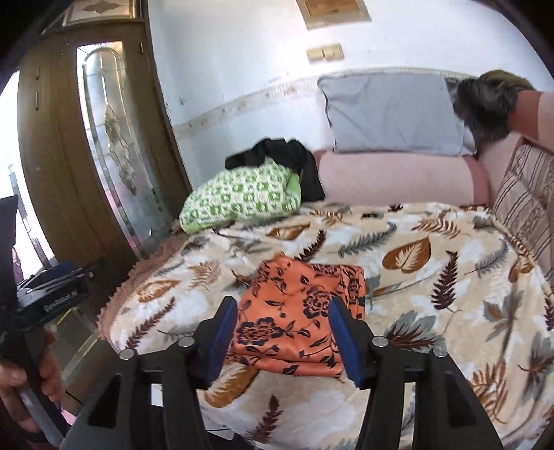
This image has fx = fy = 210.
the spot at pixel (135, 152) distance to camera:
95.7 centimeters.
the spot at pixel (293, 108) depth beyond the spot at pixel (247, 195):
15.2 centimeters.
the green checked pillow at (242, 201) minus the spot at pixel (186, 342) depth:
69.2 centimeters.
depth at the leaf-print blanket at (433, 284):
39.2 centimeters.
distant one of the spot at pixel (343, 344), the spot at pixel (191, 147):
The spot at pixel (191, 147).
the spot at pixel (317, 188) z-depth:
79.7 centimeters.
